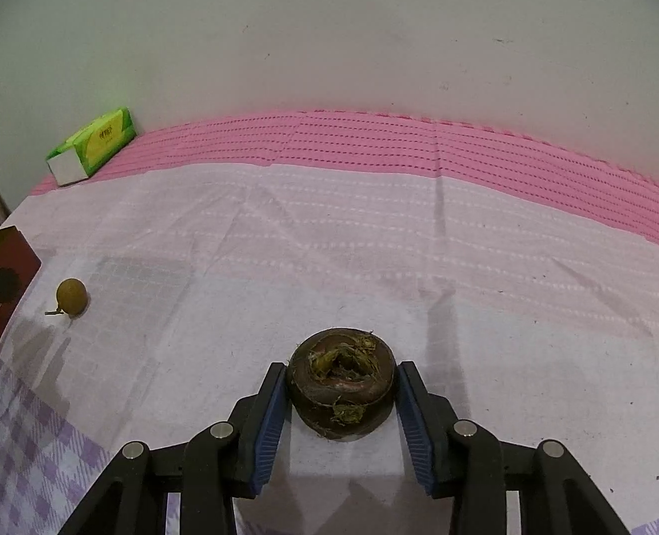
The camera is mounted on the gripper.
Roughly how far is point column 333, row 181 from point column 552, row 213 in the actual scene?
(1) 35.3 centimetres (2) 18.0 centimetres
(2)
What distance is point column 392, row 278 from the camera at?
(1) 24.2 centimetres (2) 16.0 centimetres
(2)
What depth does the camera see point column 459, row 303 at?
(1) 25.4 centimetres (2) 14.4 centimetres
(2)
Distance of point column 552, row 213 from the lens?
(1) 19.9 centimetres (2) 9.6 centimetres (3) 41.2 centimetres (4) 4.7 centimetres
(1)
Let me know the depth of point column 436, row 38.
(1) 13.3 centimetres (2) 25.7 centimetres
(2)
